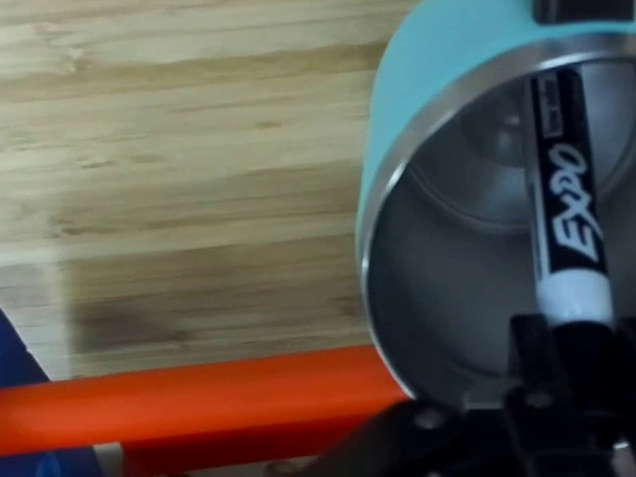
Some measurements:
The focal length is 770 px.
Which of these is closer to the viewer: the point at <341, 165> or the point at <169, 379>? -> point at <169, 379>
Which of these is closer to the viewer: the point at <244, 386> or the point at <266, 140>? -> point at <244, 386>
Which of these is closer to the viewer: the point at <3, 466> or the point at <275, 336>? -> point at <3, 466>
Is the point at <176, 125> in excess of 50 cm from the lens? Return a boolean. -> False
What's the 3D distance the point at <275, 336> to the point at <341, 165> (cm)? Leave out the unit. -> 7.1
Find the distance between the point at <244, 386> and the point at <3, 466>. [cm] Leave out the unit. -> 8.1
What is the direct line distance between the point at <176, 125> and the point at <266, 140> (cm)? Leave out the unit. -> 2.9
